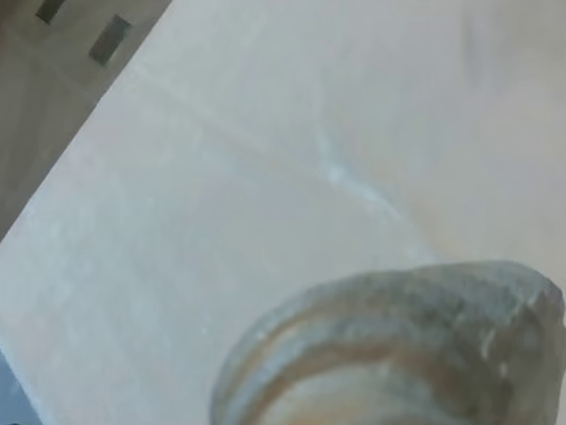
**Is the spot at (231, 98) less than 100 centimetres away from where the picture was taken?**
yes

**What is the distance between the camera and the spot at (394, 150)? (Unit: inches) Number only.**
20.9

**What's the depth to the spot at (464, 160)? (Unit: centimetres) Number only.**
49.6

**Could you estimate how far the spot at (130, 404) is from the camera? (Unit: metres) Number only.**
0.577

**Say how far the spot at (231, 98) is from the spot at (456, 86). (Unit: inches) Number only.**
7.1

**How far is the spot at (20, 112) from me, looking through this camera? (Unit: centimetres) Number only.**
271.9

